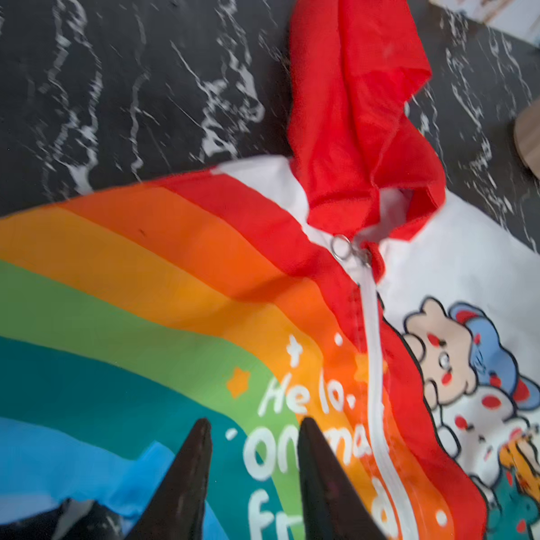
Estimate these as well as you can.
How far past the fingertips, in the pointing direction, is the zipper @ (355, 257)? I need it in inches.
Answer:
approx. 6.3 in
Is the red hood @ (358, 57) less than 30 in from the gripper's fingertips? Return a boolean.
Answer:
true
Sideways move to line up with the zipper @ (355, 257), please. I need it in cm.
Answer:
7.9 cm to the right
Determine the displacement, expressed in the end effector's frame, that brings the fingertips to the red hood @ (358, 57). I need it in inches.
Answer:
3.4 in to the right; 4.7 in up; 9.8 in forward
